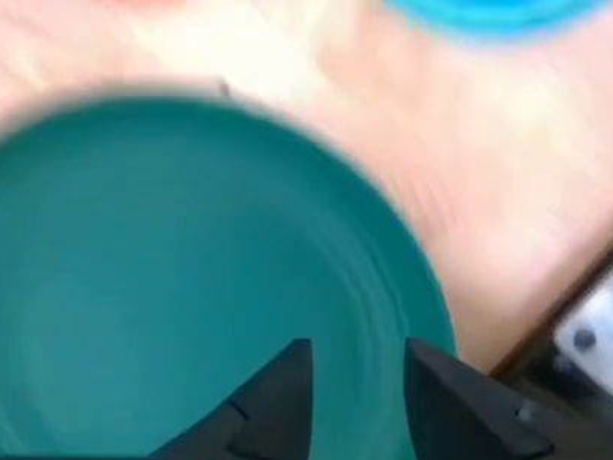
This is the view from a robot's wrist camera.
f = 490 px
[request] Report fingertip-to-teal plate at (150, 239) range. A rough figure will do.
[reply] 6in.
